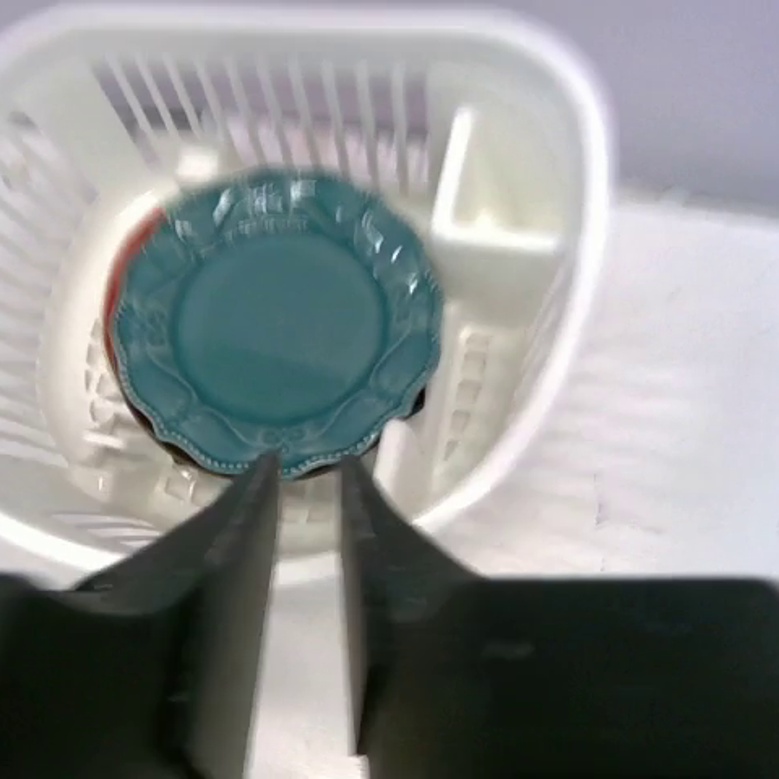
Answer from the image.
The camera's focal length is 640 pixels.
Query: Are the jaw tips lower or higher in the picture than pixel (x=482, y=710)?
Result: In the picture, the jaw tips appear higher than pixel (x=482, y=710).
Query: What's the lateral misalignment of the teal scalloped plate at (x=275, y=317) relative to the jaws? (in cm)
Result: Estimate: 3.3cm left.
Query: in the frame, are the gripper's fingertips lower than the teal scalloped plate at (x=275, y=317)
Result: Yes.
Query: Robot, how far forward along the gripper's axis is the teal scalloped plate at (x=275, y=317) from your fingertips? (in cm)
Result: I'd say 21.4cm.
